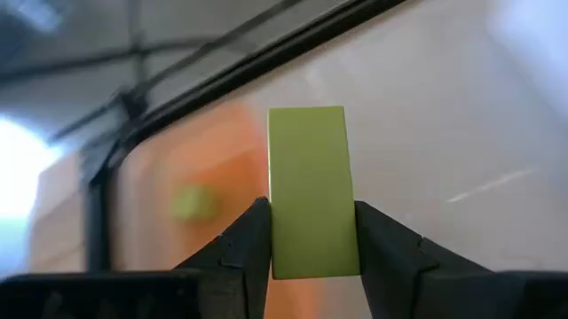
For my lab report, what is the width of the light green block @ 314,233?
About 0.029 m.
Need the light green block @ 314,233's length.
About 0.061 m.
What's the depth to the light green block @ 314,233?
About 0.096 m.
